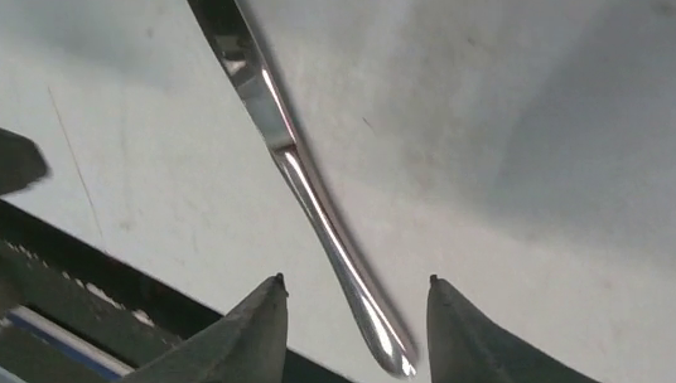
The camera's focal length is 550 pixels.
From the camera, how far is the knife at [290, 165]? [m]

0.184 m

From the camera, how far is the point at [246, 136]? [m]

0.187 m

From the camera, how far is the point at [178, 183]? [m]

0.211 m

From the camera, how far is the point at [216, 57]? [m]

0.178 m

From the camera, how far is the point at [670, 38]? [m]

0.123 m

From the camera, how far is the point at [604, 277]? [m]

0.155 m

